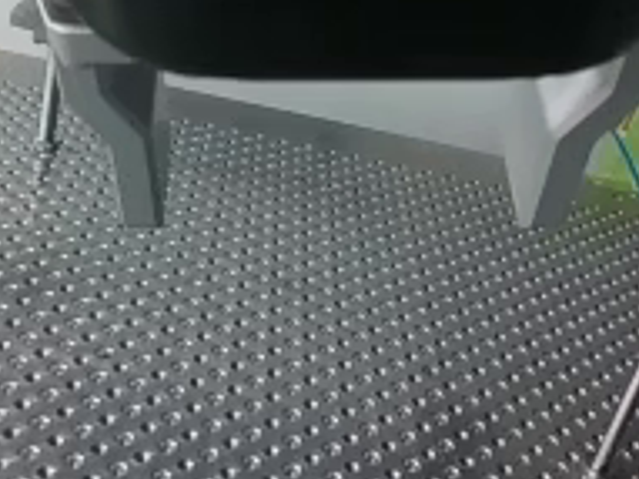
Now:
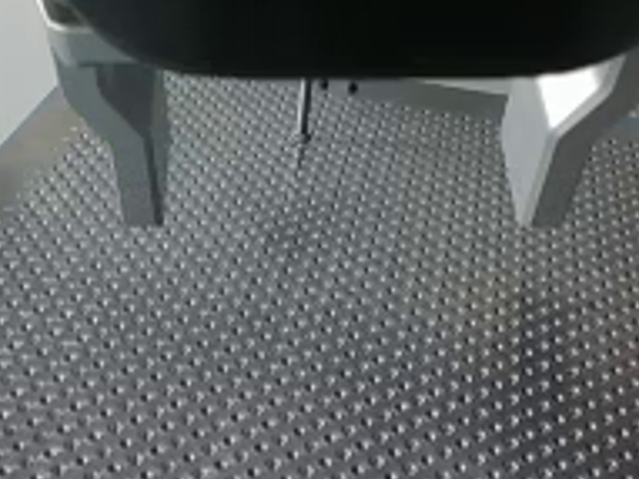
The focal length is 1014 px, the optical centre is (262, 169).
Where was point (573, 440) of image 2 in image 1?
out of view
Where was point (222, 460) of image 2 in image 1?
out of view
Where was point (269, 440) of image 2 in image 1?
out of view
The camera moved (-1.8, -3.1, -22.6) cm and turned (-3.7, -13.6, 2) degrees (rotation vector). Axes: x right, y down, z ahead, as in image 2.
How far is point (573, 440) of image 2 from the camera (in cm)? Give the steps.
In image 1: out of view, so can't triangulate
Depth by eye ≈ 65.1 cm
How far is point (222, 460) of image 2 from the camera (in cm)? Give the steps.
In image 1: out of view, so can't triangulate
Depth by eye ≈ 61.7 cm
